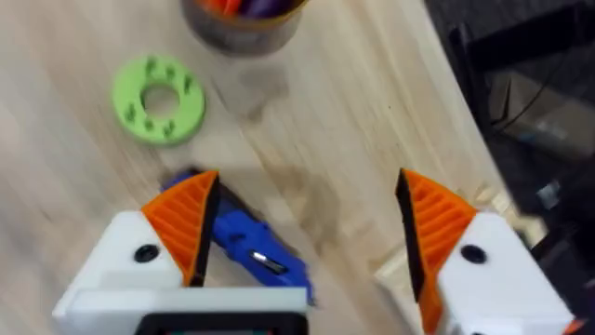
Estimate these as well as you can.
In this picture, how far from the camera is the surface at (186,244)? Reply in plain English.
Answer: It's about 133 millimetres away.
In this picture, how far from the camera is the surface at (90,173)? Reply in plain English.
Answer: It's about 348 millimetres away.
In this picture, how far from the camera is the surface at (23,254)? Reply in plain English.
Answer: It's about 332 millimetres away.
In this picture, how far from the camera is the surface at (273,130)? Reply in plain English.
Answer: It's about 411 millimetres away.
In this picture, how far from the camera is the surface at (155,220)? Reply in plain English.
Answer: It's about 140 millimetres away.
In this picture, how far from the camera is the surface at (561,210)? Reply in plain English.
Answer: It's about 1631 millimetres away.
Tell me the distance from the camera to the surface at (10,124). Reply in plain English.
Answer: 324 millimetres from the camera.
